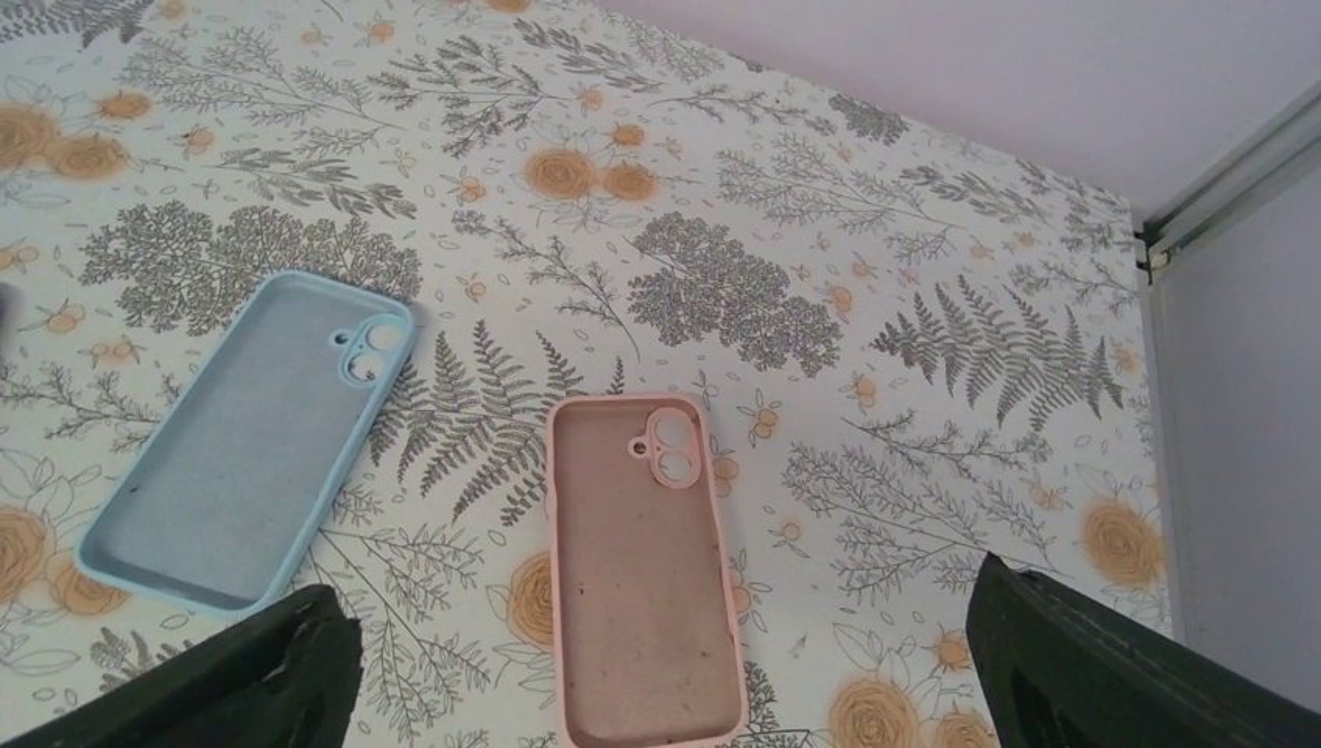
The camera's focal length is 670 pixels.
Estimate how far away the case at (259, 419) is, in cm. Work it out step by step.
Real span ≈ 15.3 cm
Endpoints: (164, 597), (333, 283)
Span in the image = √((333 - 164)² + (597 - 283)²) = 357 px
Depth = focal length × real span / span in the image = 670 × 15.3 / 357 = 28.7 cm
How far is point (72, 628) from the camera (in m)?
0.246
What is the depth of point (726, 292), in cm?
37.2
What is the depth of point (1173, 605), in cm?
34.0
